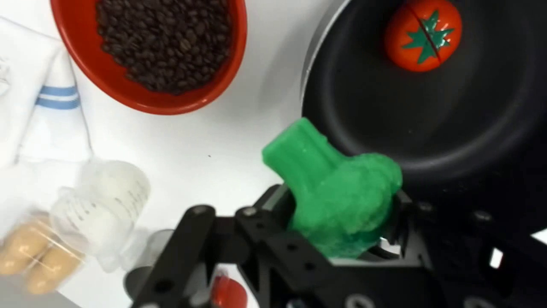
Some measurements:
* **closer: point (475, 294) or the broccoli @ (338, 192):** point (475, 294)
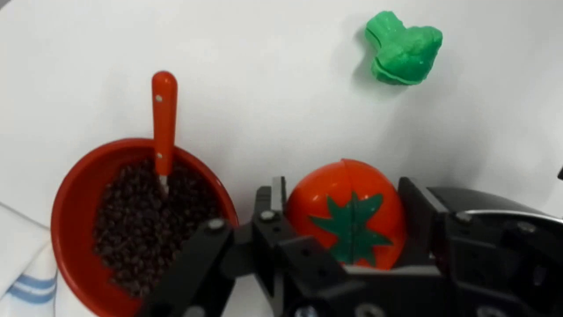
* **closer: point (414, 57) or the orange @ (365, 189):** the orange @ (365, 189)
